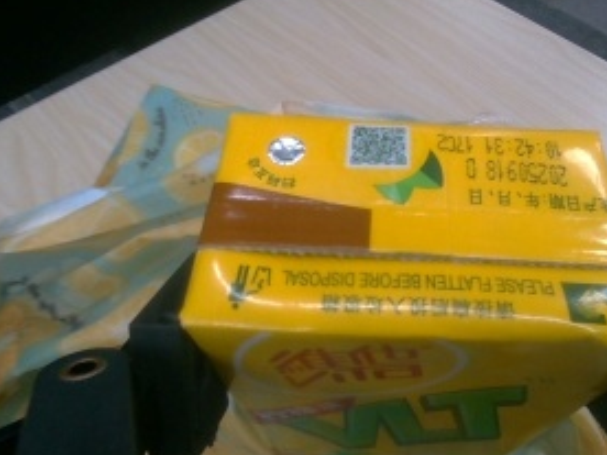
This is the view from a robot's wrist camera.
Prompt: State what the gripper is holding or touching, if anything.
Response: The black gripper appears to be touching or holding the yellow carton.

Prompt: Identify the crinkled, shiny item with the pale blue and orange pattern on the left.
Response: It looks like a plastic wrapper or bag.

Prompt: How far away from the viewer does the yellow drink carton at (x=412, y=291) sit? Reply in plain English.
Response: Close to 6.6 centimeters.

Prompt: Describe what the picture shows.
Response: A yellow drink carton printed with Chinese text and a QR code is seen close up next to black gripper parts, with a crinkled patterned plastic wrapper behind it on a light wood-look table.

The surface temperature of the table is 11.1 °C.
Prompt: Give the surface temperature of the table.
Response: The surface temperature of the table is 11.1 °C.

Prompt: Please report the distance between the lens and pixel (x=456, y=271). Reply in plain English.
Response: 6.7 centimeters, roughly.

